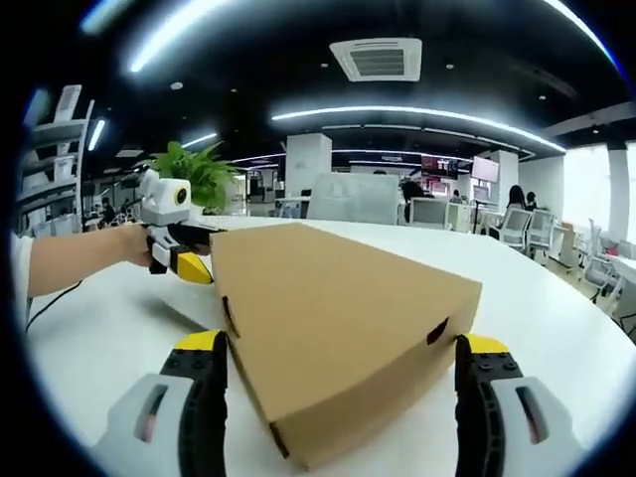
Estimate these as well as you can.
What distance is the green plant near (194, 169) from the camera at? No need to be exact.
525 mm
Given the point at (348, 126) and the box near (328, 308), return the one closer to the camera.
The box near (328, 308)
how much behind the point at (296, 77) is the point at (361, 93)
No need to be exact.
519 mm
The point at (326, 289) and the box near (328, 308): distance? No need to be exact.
21 mm
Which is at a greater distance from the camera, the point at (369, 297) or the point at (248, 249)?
The point at (248, 249)
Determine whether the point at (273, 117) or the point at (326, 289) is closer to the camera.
The point at (326, 289)
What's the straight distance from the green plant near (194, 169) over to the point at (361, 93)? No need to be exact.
3278 mm
